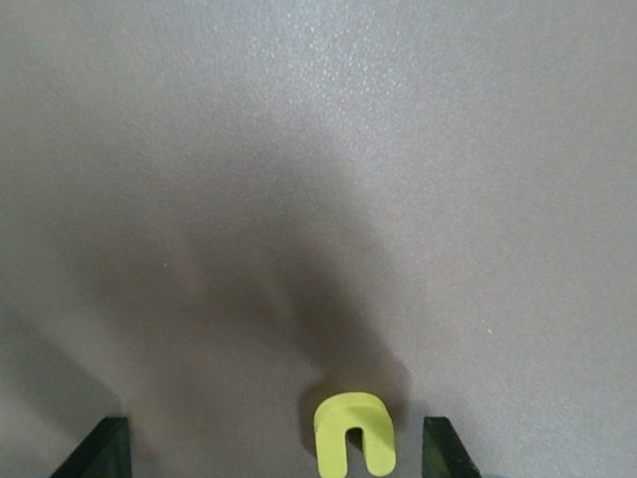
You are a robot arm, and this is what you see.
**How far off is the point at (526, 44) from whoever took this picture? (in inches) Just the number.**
5.4

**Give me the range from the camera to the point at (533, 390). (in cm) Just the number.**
15.7

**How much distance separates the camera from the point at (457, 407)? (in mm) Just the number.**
156

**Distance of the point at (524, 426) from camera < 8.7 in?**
Yes

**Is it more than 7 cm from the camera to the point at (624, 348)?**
Yes

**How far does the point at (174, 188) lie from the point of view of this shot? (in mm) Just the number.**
135

